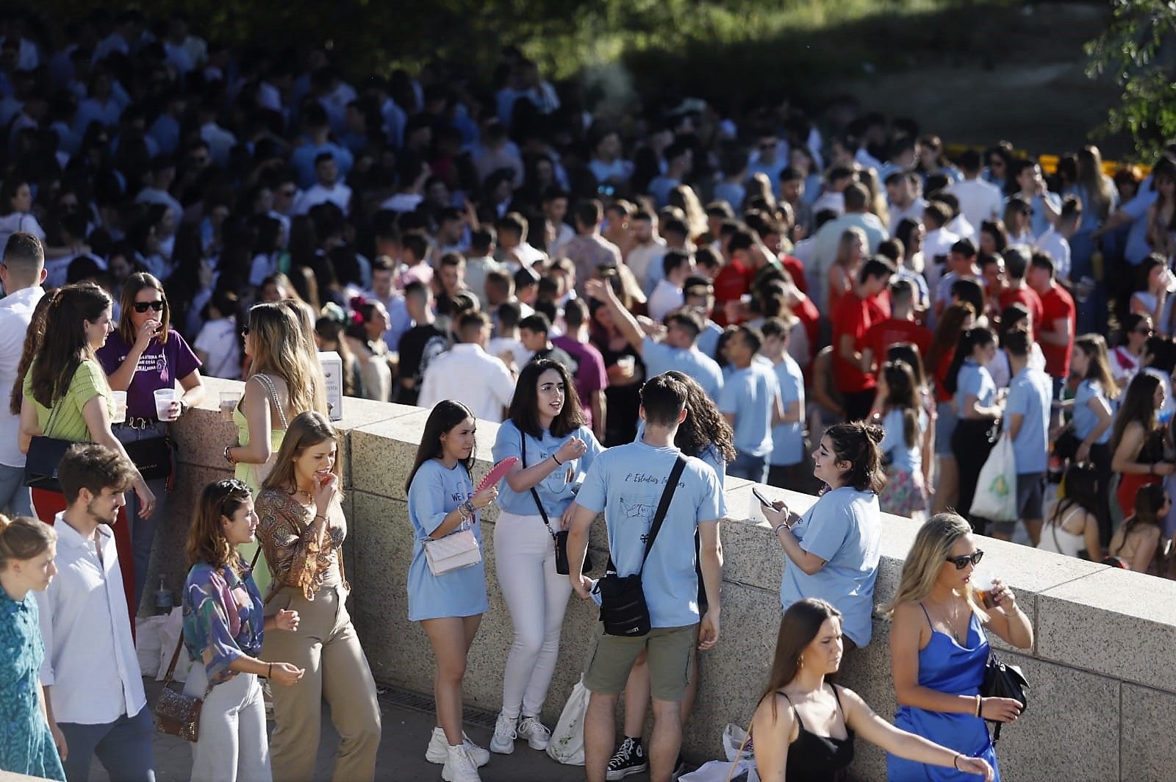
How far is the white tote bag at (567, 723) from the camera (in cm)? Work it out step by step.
Endpoints: (581, 678), (573, 765)
True size ≈ 37.0 cm
Size in the image = √((581 - 573)² + (765 - 678)²) = 87 px
Focal length ≈ 2970 px
Distance = focal length × true size / size in the image = 2970 × 37.0 / 87 = 1263.1 cm
